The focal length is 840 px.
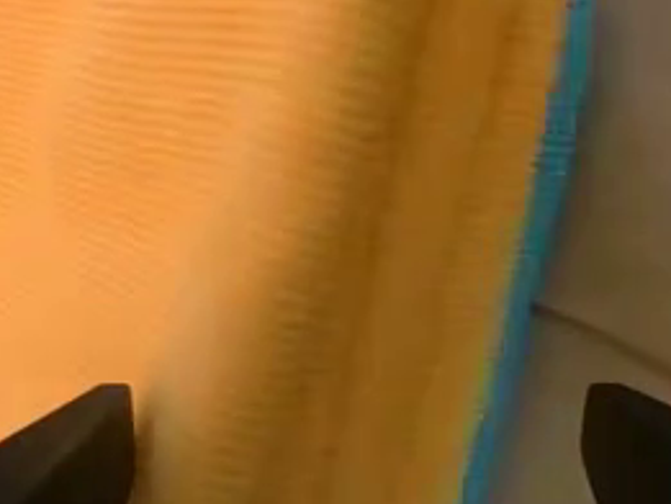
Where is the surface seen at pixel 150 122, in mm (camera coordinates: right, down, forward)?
(-28, -20, 125)

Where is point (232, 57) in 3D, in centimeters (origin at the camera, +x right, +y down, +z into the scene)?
(-1.4, -2.6, 11.4)

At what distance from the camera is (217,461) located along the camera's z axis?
10.5 cm

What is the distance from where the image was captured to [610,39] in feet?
0.499

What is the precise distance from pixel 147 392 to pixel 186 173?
32mm

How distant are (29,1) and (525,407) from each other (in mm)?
121

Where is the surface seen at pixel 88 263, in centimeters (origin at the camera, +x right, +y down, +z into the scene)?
(-4.1, 0.2, 13.5)

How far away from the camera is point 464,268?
123 millimetres

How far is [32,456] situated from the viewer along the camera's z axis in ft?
0.261

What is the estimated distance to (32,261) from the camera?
0.479 ft

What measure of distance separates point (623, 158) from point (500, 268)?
4.1 centimetres

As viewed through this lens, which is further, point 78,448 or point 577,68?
point 577,68

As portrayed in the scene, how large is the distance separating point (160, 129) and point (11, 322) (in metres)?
0.052

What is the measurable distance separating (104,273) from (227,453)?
0.042 metres

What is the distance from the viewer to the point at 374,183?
0.354 ft

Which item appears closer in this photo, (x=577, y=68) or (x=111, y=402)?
(x=111, y=402)

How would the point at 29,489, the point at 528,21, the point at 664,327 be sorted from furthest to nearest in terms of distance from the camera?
the point at 664,327
the point at 528,21
the point at 29,489

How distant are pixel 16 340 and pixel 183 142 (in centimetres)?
5.4

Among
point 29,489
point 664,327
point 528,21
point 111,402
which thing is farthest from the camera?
point 664,327

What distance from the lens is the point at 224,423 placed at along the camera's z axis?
10.5cm

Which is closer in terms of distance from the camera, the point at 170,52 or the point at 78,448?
the point at 78,448

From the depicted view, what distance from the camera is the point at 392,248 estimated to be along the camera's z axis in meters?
0.114

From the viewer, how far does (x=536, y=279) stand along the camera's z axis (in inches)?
6.38
